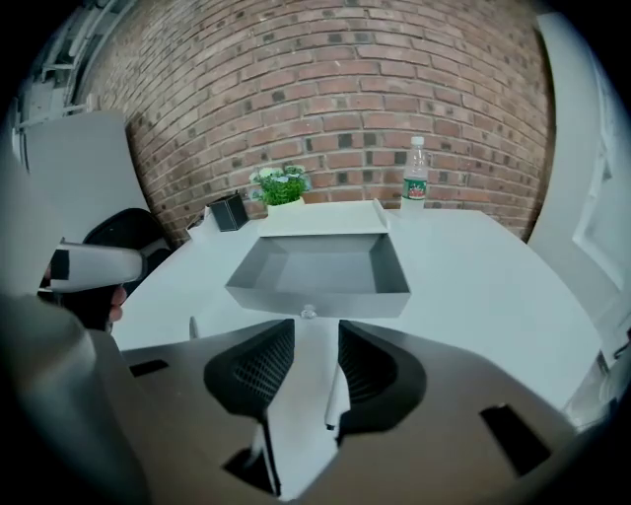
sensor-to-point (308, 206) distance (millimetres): 353
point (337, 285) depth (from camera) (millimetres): 232
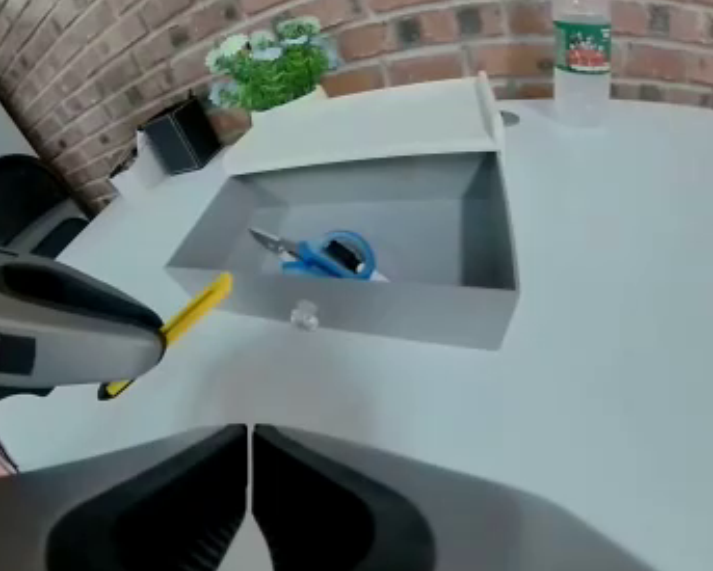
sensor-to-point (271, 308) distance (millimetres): 219
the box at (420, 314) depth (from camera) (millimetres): 179
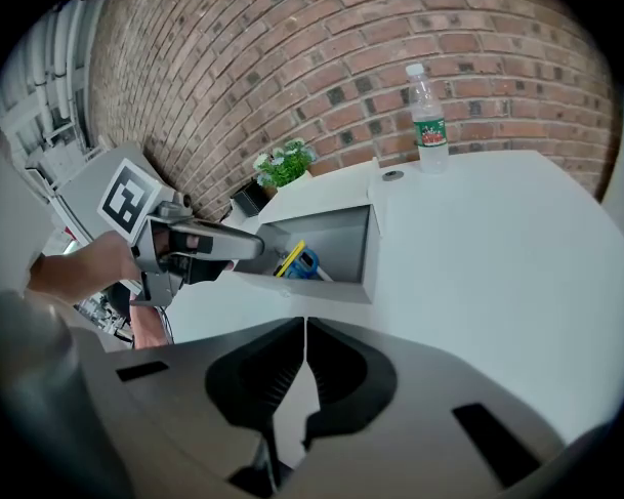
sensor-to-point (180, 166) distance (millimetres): 615
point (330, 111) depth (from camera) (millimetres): 331
